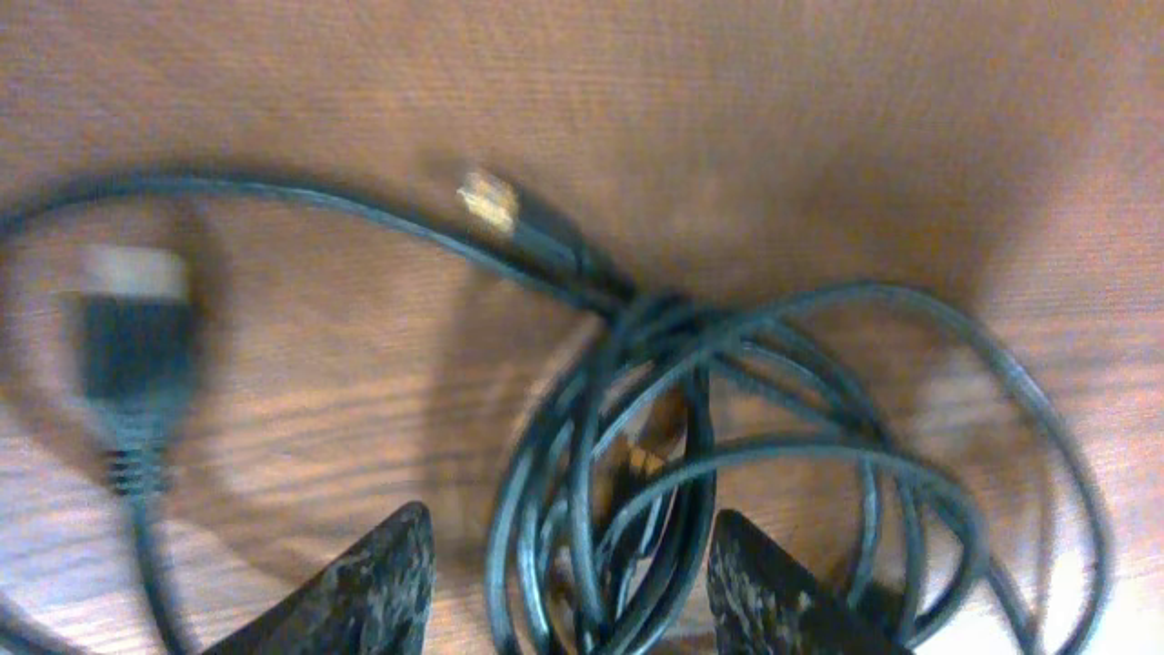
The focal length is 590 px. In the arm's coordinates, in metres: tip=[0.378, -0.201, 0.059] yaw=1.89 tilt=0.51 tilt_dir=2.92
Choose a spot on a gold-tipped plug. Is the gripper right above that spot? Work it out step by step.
Gold-tipped plug: at (488, 197)
Where the gripper would land: (511, 448)
Gap right in the picture ≈ -0.006 m
Gap up in the picture ≈ 0.068 m
Picture right, in the arm's axes = (cos(yaw), sin(yaw)) = (cos(1.89), sin(1.89)) = (-0.314, 0.949)
Picture up, in the arm's axes = (-sin(yaw), cos(yaw)) = (-0.949, -0.314)
Move = gap right * picture right + gap up * picture up = -0.006 * (-0.314, 0.949) + 0.068 * (-0.949, -0.314) = (-0.063, -0.027) m
New position = tip + move = (0.378, -0.201) + (-0.063, -0.027) = (0.315, -0.228) m
Length of the move = sqrt((-0.063)^2 + (-0.027)^2) = 0.069 m
Lined up (within 0.02 m)? 0.069 >= 0.02, so no
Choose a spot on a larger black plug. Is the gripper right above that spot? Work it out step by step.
Larger black plug: at (128, 346)
Where the gripper would land: (511, 448)
Gap right in the picture ≈ -0.090 m
Gap up in the picture ≈ 0.028 m
Picture right, in the arm's axes = (cos(yaw), sin(yaw)) = (cos(1.89), sin(1.89)) = (-0.314, 0.949)
Picture up, in the arm's axes = (-sin(yaw), cos(yaw)) = (-0.949, -0.314)
Move = gap right * picture right + gap up * picture up = -0.090 * (-0.314, 0.949) + 0.028 * (-0.949, -0.314) = (0.002, -0.094) m
New position = tip + move = (0.378, -0.201) + (0.002, -0.094) = (0.380, -0.295) m
Length of the move = sqrt(0.002^2 + (-0.094)^2) = 0.094 m
Lined up (within 0.02 m)? 0.094 >= 0.02, so no
